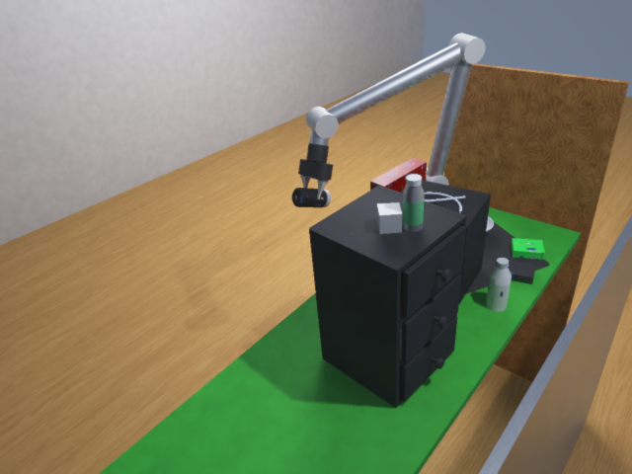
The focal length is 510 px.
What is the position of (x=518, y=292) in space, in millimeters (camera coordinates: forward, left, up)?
(1486, -592, -163)

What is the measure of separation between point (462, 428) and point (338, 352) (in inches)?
44.50

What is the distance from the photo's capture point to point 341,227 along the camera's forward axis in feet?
3.628

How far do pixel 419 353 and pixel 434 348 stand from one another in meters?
0.062

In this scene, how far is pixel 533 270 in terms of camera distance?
5.003 feet

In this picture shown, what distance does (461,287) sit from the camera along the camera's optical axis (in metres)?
1.435

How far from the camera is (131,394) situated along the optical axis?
239.6cm

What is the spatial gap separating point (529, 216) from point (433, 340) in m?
0.939

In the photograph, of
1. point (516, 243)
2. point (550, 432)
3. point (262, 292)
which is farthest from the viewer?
point (262, 292)

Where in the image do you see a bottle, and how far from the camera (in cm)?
(413, 203), 103.2 cm

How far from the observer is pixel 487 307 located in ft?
4.738

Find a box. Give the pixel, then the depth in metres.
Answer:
(521, 272), 1.522 metres

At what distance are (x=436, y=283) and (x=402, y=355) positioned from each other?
17.5cm

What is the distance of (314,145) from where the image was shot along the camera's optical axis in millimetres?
1622

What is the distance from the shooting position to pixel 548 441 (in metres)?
1.142

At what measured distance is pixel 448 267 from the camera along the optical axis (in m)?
1.100

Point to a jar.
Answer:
(310, 197)

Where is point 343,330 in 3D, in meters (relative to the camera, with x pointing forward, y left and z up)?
(1.197, -0.064, -0.219)

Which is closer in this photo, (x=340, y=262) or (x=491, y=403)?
(x=340, y=262)
